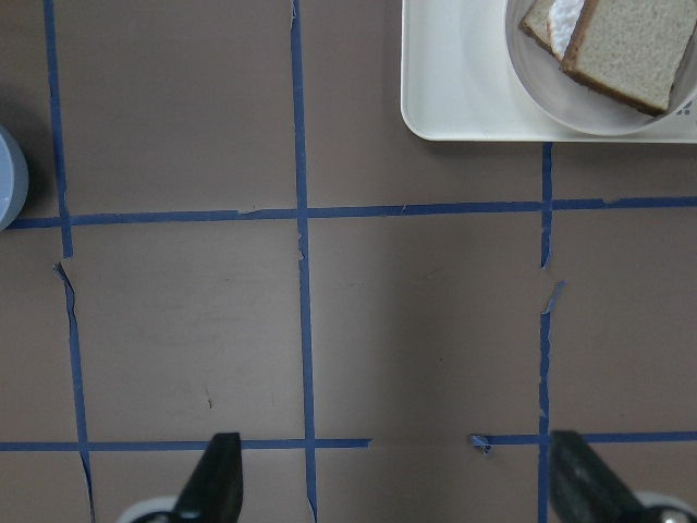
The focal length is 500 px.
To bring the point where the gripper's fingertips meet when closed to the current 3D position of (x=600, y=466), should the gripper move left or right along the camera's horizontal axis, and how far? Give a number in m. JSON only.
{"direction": "right", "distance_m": 0.048}

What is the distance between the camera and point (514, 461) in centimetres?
51.8

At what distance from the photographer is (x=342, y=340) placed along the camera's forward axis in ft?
1.675

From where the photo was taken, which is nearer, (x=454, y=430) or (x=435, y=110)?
(x=435, y=110)

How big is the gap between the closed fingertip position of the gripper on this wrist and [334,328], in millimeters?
351

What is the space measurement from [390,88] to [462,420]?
33.7cm

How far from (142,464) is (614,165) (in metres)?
0.566

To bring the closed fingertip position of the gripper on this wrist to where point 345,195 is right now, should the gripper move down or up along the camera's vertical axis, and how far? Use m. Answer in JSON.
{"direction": "up", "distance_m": 0.124}

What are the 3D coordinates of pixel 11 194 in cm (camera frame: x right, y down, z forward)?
(-31.0, -6.3, 45.9)

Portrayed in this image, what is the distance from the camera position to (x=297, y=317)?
51.0cm

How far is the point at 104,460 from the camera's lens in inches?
20.88

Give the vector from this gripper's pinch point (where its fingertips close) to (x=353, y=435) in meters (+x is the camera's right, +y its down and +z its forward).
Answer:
(-0.010, 0.119, 0.360)

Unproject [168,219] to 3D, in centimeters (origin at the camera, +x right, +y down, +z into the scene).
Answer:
(-18.2, -4.4, 50.3)

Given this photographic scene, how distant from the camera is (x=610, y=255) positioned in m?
0.491

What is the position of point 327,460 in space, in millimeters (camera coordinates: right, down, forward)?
(-25, 204, 524)

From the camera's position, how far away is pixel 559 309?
1.632 feet

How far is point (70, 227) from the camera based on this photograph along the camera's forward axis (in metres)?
0.507

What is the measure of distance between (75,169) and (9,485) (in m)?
0.344

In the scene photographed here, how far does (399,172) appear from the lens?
0.493 m

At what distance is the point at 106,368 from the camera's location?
52.0 cm

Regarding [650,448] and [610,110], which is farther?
[650,448]

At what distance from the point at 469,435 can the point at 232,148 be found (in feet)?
1.227

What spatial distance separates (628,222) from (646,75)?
0.135m

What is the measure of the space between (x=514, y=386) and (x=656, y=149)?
10.53 inches
